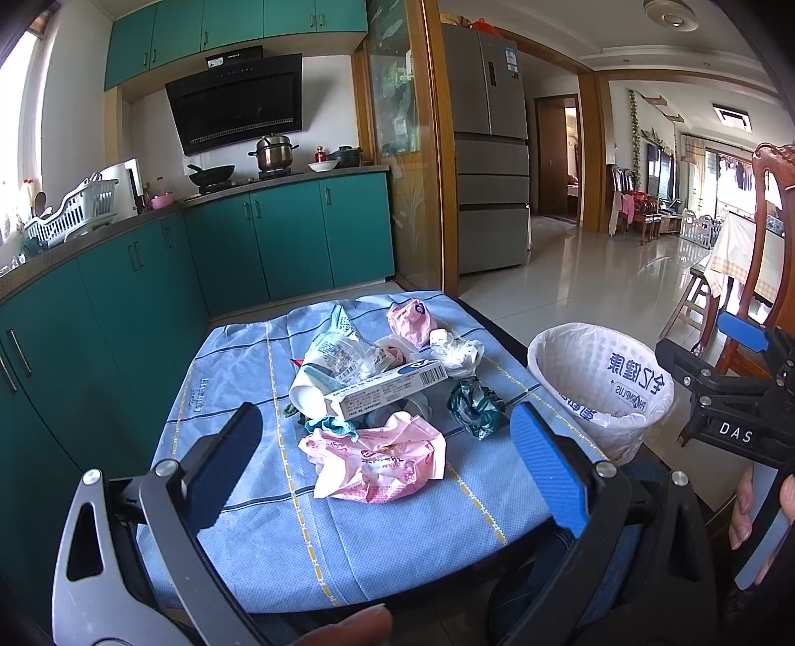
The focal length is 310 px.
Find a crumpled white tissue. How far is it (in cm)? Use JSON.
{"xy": [456, 353], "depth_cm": 40.3}
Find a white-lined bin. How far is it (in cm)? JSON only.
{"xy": [601, 387], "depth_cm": 51.2}
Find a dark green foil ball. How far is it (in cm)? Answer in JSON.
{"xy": [477, 406], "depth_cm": 31.4}
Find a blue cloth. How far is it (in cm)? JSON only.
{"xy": [278, 536], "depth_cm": 22.0}
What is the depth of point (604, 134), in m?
2.72
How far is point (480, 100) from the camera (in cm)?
154.4
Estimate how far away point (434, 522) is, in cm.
23.2
